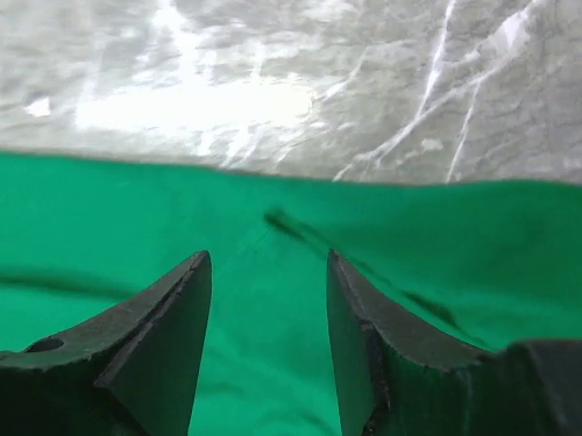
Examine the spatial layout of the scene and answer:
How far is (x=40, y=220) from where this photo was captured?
24.5 cm

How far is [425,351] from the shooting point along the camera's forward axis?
73mm

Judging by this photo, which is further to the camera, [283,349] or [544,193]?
[283,349]

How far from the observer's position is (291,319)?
22.1 centimetres

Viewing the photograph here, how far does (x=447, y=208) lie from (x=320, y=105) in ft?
0.240

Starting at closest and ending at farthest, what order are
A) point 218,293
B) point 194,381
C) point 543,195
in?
point 194,381
point 543,195
point 218,293

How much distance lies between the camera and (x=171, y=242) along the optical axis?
22.8cm

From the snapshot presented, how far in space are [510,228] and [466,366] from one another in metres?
0.163

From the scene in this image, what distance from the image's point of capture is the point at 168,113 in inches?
8.90

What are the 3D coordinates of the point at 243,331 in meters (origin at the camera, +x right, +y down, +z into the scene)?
(-0.024, 0.057, 0.229)

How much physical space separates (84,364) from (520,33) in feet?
0.662

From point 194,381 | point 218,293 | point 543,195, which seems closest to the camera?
point 194,381

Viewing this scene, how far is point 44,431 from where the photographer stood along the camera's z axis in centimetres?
5.5

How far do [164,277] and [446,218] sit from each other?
122mm

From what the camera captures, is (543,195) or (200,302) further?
(543,195)

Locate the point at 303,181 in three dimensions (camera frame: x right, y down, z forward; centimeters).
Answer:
(0.6, -1.7, 21.3)

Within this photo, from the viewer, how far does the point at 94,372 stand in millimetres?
62

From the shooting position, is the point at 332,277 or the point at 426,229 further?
the point at 426,229

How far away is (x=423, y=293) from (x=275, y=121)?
4.03 inches

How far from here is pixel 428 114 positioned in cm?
20.2

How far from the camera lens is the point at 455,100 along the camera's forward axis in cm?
19.9

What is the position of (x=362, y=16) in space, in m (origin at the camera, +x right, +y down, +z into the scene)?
(0.031, -0.089, 0.199)

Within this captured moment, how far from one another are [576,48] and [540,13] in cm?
2.0
